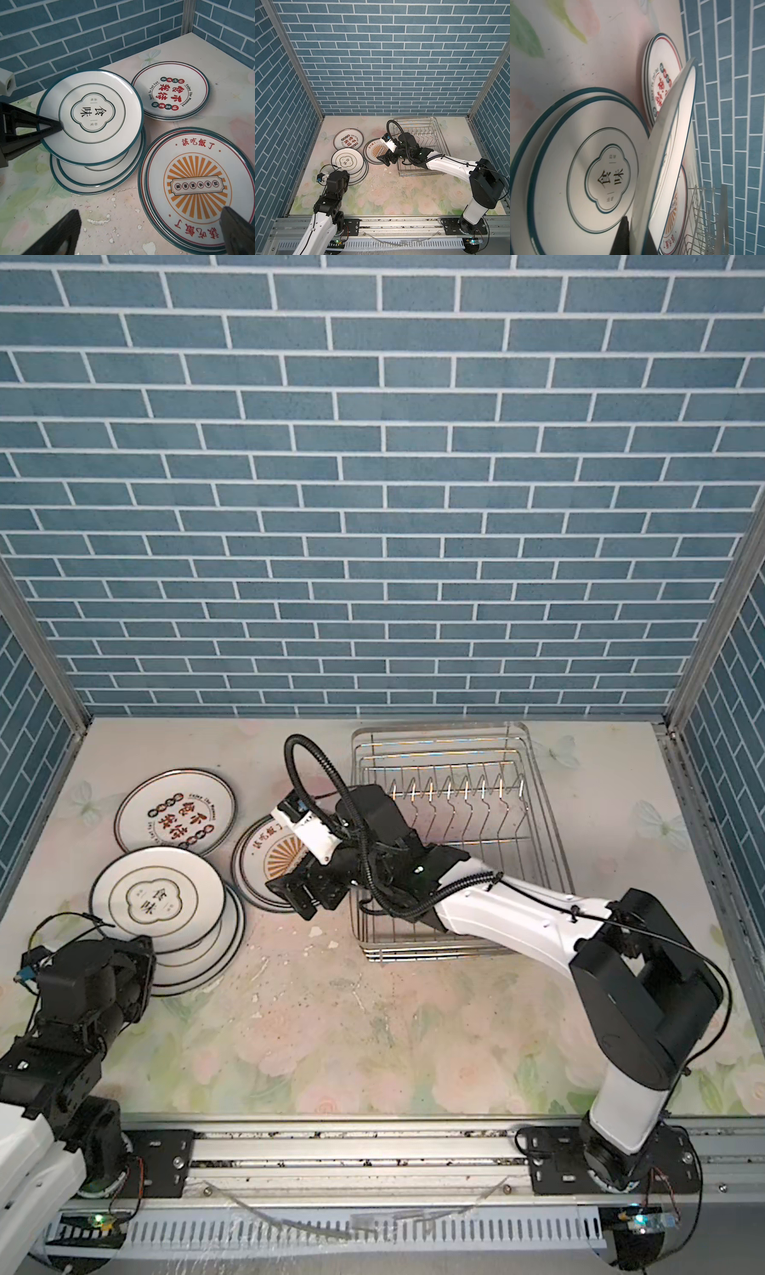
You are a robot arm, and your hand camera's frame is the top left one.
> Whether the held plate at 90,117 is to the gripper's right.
No
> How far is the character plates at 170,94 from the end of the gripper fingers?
Around 32.7 cm, I'd say.
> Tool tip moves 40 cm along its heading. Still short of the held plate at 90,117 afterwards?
No
